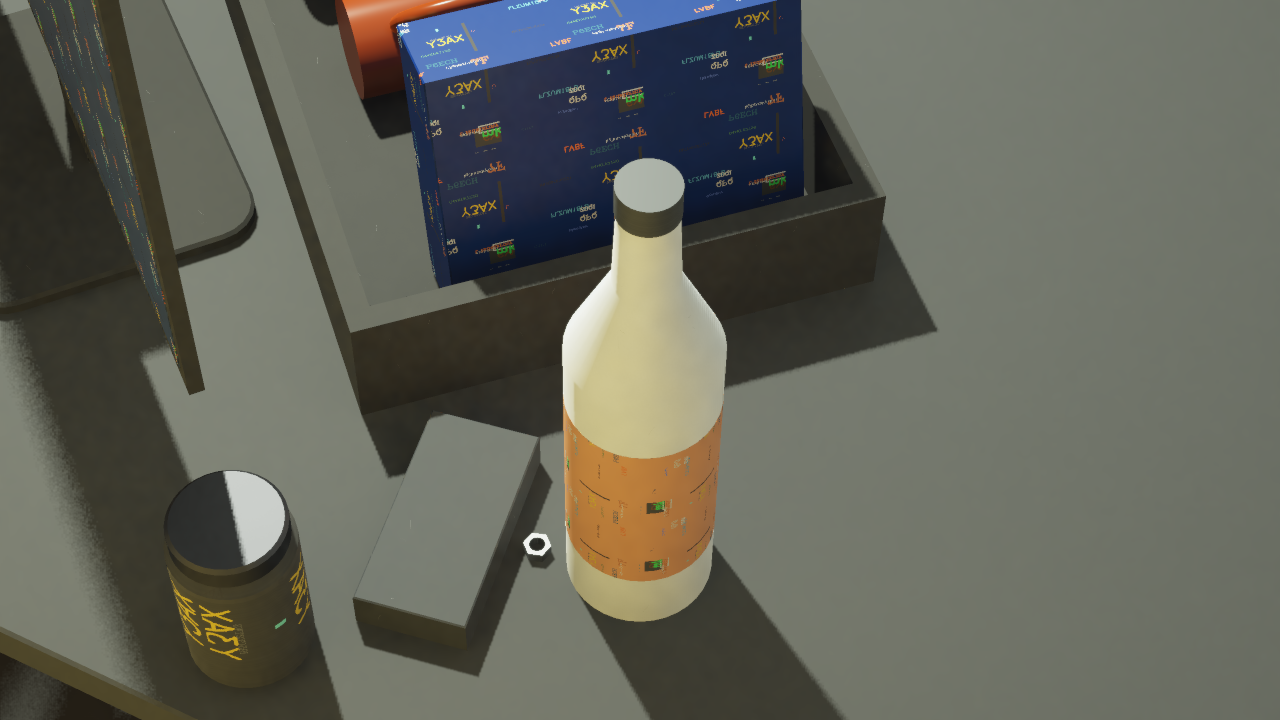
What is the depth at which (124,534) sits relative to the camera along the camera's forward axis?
1.284 meters

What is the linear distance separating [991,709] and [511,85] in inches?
15.70

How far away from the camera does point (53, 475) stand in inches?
51.37

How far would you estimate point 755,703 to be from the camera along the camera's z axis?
1.230 m

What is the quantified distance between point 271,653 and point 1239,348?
561 mm

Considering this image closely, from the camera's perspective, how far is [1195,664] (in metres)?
1.247

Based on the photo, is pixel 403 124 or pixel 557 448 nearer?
pixel 557 448

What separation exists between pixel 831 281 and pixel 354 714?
0.368 m

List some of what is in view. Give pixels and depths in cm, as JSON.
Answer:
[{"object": "jar", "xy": [239, 578], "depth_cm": 114.6}, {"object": "box", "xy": [589, 109], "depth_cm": 127.6}]

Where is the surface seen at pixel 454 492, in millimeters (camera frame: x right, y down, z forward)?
(-97, 69, 1274)

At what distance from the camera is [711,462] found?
1173 millimetres

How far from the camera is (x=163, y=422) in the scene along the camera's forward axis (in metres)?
1.326

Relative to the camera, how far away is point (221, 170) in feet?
4.656

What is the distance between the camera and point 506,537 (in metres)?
1.273

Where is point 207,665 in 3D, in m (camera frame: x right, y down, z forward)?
(-0.215, 0.152, 1.217)

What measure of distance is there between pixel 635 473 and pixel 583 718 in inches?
5.91

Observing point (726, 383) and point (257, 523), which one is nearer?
point (257, 523)

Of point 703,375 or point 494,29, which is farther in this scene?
point 494,29
